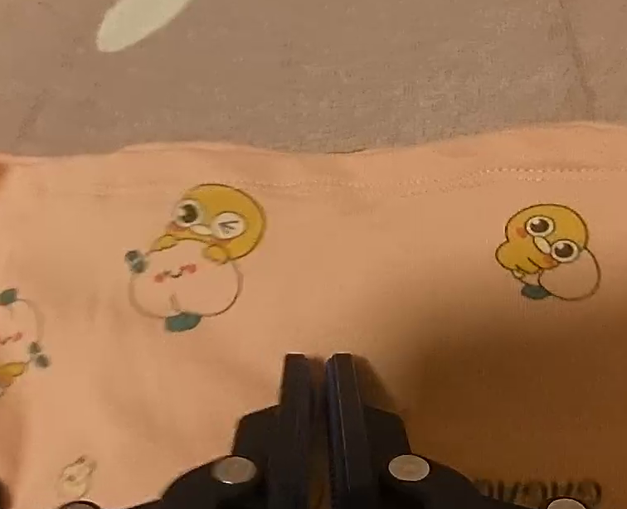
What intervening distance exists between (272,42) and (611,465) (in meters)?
0.190

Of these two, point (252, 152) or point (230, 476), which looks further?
point (252, 152)

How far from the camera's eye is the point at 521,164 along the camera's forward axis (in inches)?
4.82

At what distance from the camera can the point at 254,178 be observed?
0.151 m

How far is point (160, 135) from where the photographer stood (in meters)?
0.194

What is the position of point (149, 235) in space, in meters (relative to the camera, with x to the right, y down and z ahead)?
(-0.051, -0.006, 0.154)

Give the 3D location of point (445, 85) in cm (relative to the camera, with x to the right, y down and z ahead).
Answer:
(4.3, -5.5, 15.8)

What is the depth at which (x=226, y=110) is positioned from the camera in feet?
0.615

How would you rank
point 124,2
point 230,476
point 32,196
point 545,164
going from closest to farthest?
1. point 230,476
2. point 545,164
3. point 32,196
4. point 124,2

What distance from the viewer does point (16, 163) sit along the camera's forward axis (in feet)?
0.658

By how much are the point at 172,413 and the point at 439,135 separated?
0.358ft

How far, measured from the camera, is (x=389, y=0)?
0.617ft

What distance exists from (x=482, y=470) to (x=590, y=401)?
0.027 m

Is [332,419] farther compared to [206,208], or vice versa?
[206,208]

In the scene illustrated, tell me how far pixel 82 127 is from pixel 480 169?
0.595 ft

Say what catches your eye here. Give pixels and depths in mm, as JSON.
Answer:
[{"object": "garment", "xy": [400, 270], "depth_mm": 121}, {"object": "mauve blanket", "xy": [360, 21], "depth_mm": 187}]

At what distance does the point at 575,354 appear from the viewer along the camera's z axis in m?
0.098

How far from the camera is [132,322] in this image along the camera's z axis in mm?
141
